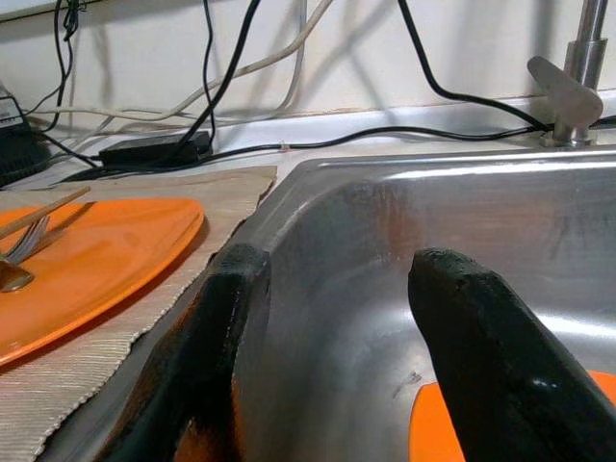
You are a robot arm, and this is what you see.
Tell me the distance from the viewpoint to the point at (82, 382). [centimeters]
Estimated at 15.9 cm.
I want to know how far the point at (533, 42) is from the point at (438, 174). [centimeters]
About 17.5 cm apart.
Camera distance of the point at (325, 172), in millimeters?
I'd estimate 387 mm.
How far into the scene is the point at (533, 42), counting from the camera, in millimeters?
Maybe 390 mm.
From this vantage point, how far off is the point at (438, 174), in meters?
0.365 m, roughly.
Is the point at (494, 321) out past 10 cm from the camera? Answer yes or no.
no
